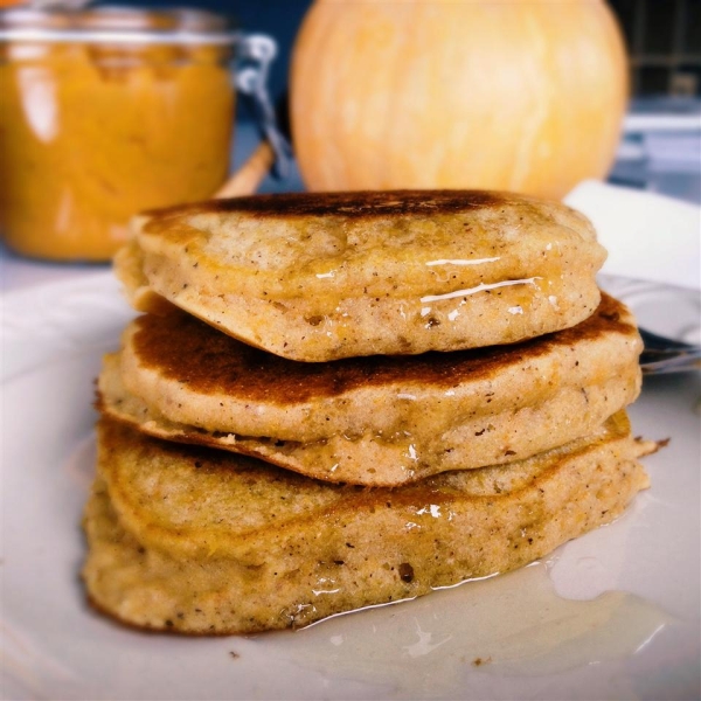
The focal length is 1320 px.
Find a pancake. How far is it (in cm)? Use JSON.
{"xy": [321, 529], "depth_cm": 22.3}
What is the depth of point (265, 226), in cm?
23.3
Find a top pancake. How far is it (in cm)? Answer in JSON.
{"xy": [368, 268], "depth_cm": 21.9}
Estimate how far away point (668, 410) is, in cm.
28.1
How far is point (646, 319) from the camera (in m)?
0.315
